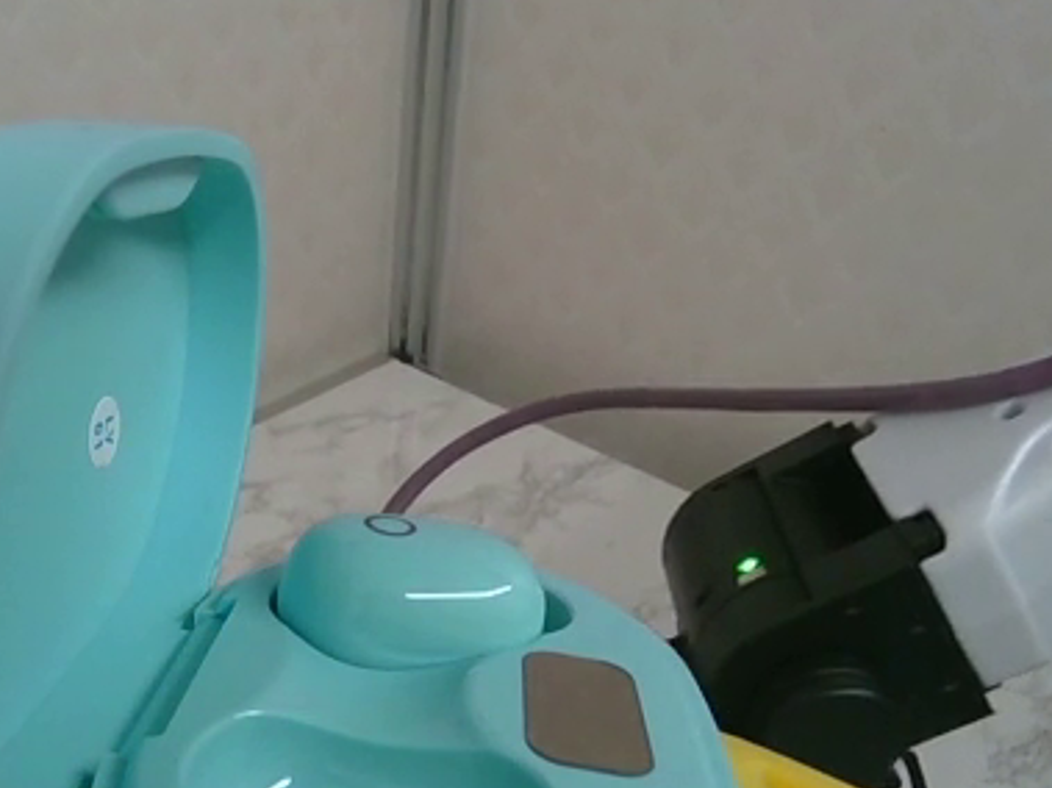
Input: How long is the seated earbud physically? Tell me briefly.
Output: Probably 0.021 m.
